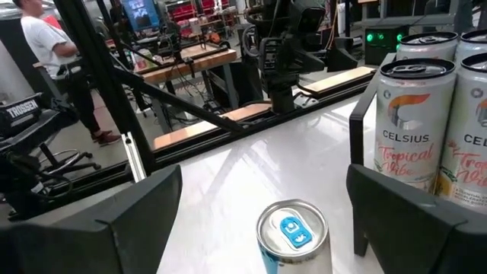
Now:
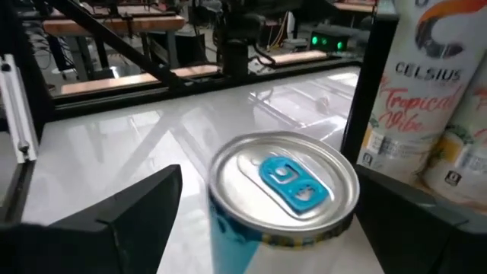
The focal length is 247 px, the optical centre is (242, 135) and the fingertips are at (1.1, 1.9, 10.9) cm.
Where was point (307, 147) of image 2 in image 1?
[306, 206]
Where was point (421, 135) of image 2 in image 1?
[413, 177]
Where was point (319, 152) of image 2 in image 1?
[312, 209]
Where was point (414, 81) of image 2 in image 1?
[396, 143]
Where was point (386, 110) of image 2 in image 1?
[384, 161]
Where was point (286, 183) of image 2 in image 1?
[292, 232]
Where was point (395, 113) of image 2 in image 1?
[390, 163]
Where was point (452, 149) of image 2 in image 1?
[446, 184]
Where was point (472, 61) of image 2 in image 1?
[434, 129]
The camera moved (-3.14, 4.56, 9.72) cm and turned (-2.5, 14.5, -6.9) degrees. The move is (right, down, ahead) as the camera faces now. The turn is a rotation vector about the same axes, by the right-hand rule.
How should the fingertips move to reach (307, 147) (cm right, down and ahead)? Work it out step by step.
Match in image 1: (306, 206)
Lens distortion: small
Corrected for the turn = (306, 206) rotated by (2.5, -14.5, 6.9) degrees = (234, 196)
Disparity in x = 234 - 307 = -73 px
Pixels from centre = 234 - 242 = -8 px
Depth = (focal length * move right - pixels from centre * move ahead) / disparity = (247 * (-3.14) - (-8) * 9.72) / (-73) = (-775.58 - (-77.76)) / (-73) = -697.82 / (-73) = 9.6 cm
Right of the camera = (x - centre x) * depth / focal length = (307 - 242) * 9.6 / 247 = 2.5 cm
Down from the camera = (y - centre y) * depth / focal length = (147 - 135) * 9.6 / 247 = 0.5 cm
Offset = (right, down, depth) - fingertips = (2.5, 0.5, 9.6) - (1.1, 1.9, 10.9) = (1.4, -1.4, -1.3) cm
Between the fingers? maybe
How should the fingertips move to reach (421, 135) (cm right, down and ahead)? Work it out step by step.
Match in image 1: (413, 177)
Lens distortion: small
Corrected for the turn = (413, 177) rotated by (2.5, -14.5, 6.9) degrees = (328, 176)
Disparity in x = 328 - 421 = -93 px
Pixels from centre = 328 - 242 = 86 px
Depth = (focal length * move right - pixels from centre * move ahead) / disparity = (247 * (-3.14) - 86 * 9.72) / (-93) = (-775.58 - 835.92) / (-93) = -1611.5 / (-93) = 17.3 cm
Right of the camera ~ 12.7 cm
Down from the camera ~ 0.0 cm
Offset = (right, down, depth) - fingertips = (12.7, 0.0, 17.3) - (1.1, 1.9, 10.9) = (11.6, -1.9, 6.4) cm
Between the fingers? no
